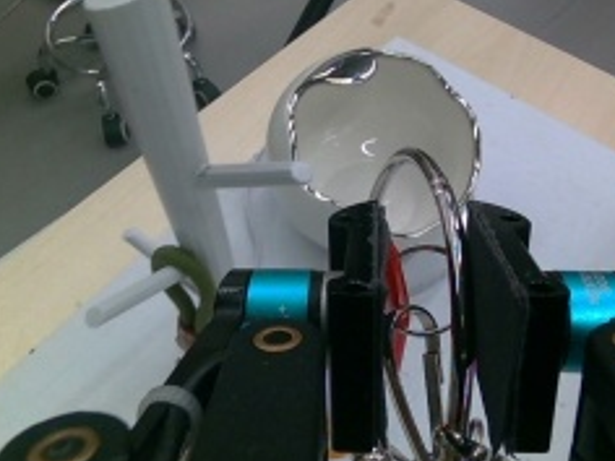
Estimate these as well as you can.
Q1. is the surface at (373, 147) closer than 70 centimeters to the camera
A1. yep

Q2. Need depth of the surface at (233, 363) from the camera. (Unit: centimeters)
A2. About 6.9 centimeters.

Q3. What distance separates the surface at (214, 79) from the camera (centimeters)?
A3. I'd say 140.3 centimeters.

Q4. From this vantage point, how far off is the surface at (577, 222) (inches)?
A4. The depth is 16.2 inches.

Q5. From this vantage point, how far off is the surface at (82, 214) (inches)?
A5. I'd say 17.4 inches.

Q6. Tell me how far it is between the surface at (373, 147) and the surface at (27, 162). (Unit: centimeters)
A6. About 108.7 centimeters.

